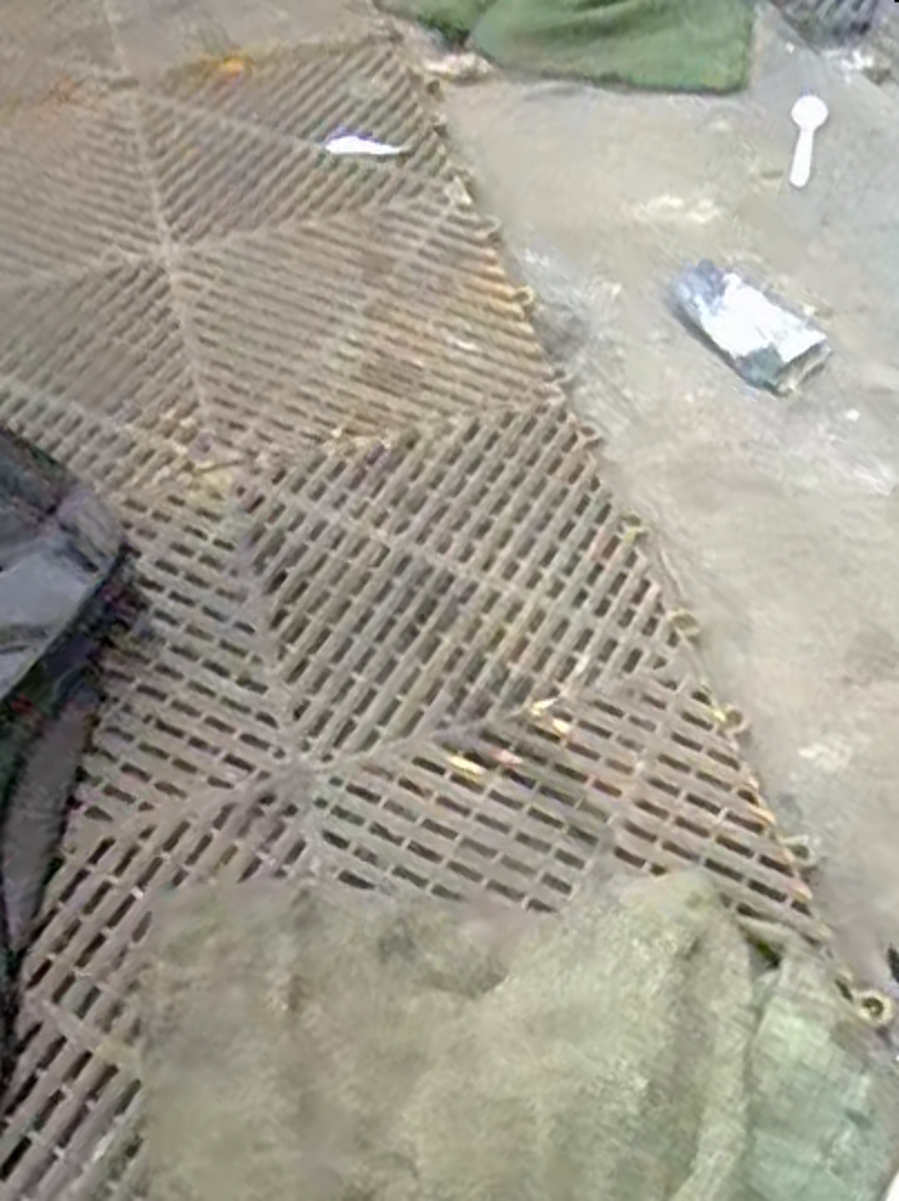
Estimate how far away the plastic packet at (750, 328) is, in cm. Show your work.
Edges: (675, 280), (814, 373)
Actual span across the line of sight ≈ 10.0 cm
Apparent span = √((814 − 675)² + (373 − 280)²) = 167 px
Focal length ≈ 1280 px
Depth = focal length × actual span / apparent span = 1280 × 10.0 / 167 = 76.6 cm
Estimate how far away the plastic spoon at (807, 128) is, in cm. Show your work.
Edges: (816, 95), (790, 184)
Actual span across the line of sight ≈ 6.6 cm
Apparent span = √((816 − 790)² + (184 − 95)²) = 93 px
Depth = focal length × actual span / apparent span = 1280 × 6.6 / 93 = 90.8 cm
